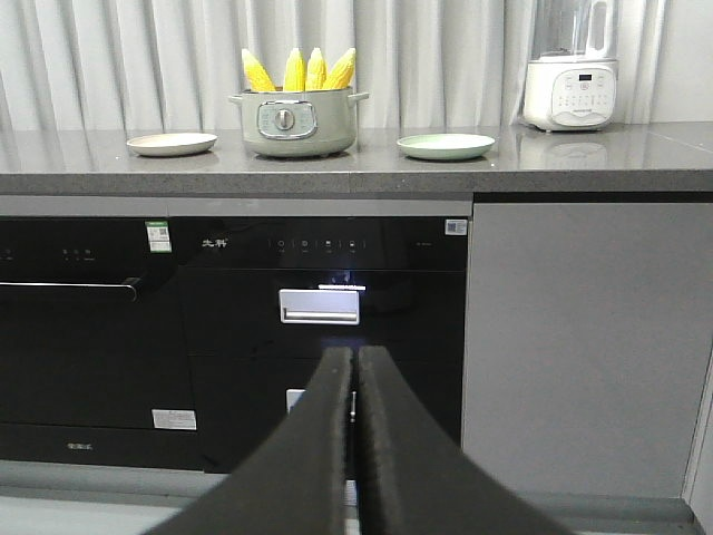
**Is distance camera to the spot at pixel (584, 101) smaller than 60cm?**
No.

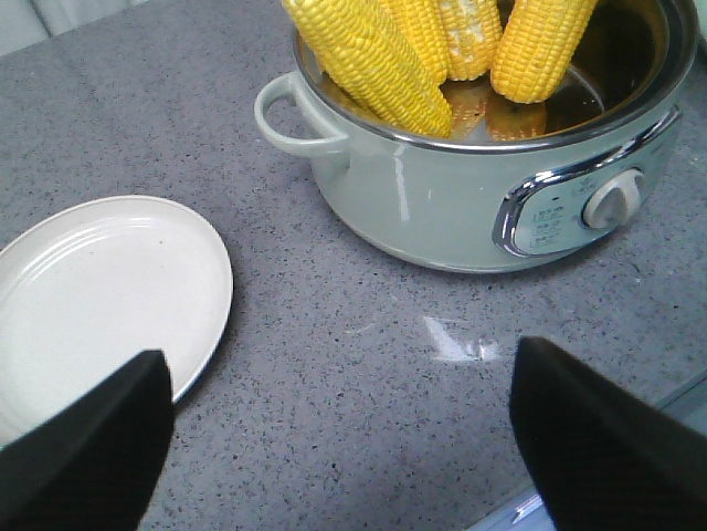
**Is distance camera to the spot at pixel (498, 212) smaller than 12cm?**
No.

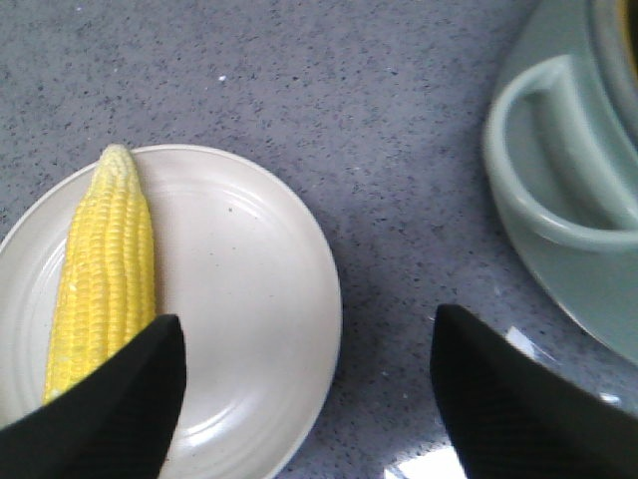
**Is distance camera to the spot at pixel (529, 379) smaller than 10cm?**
Yes.

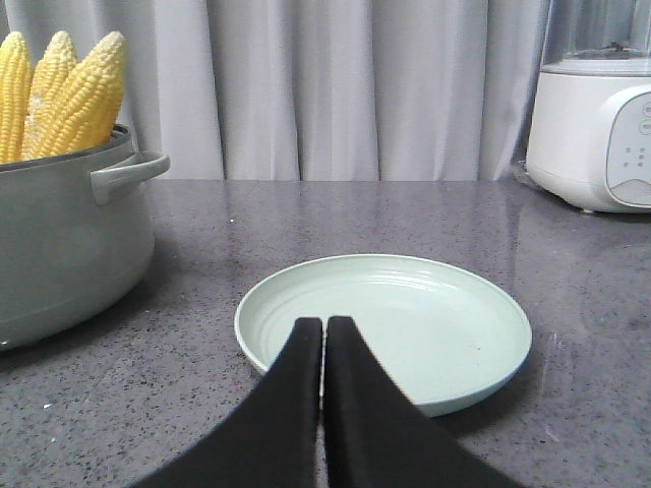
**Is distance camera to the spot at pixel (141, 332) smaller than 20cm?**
No.

